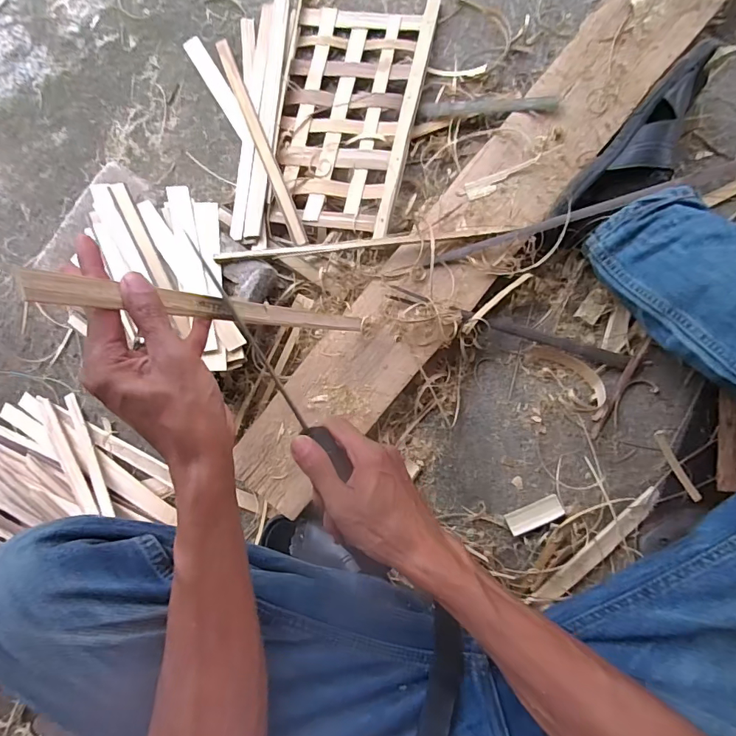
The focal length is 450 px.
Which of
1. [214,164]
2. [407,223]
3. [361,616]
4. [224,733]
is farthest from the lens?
[214,164]

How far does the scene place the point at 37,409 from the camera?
0.677m

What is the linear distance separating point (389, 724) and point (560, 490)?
0.365 m

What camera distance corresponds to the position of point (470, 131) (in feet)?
2.167

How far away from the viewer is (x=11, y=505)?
633 mm

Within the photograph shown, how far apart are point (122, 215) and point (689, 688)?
73.6 centimetres

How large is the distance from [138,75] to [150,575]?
784 millimetres

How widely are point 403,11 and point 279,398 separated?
0.615 m

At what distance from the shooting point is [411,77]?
0.667 m

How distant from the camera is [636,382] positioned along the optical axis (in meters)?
0.603

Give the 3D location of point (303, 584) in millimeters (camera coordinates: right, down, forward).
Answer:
(-55, 184, 366)

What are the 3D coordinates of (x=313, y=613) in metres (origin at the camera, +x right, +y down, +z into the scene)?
(-0.044, 0.200, 0.348)

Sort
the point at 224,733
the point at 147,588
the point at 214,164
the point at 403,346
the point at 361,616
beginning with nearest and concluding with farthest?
the point at 224,733
the point at 147,588
the point at 361,616
the point at 403,346
the point at 214,164

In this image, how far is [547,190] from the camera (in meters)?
0.598

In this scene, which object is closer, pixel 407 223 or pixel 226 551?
pixel 226 551

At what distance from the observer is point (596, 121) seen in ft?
1.952

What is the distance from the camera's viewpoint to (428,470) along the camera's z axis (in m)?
0.614

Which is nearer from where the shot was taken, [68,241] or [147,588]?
[147,588]

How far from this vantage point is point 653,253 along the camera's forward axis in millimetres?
523

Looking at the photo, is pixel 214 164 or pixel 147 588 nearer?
pixel 147 588

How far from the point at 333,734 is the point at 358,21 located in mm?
884

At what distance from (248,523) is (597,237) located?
1.967 feet

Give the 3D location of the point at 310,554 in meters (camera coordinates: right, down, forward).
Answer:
(-0.077, 0.251, 0.580)
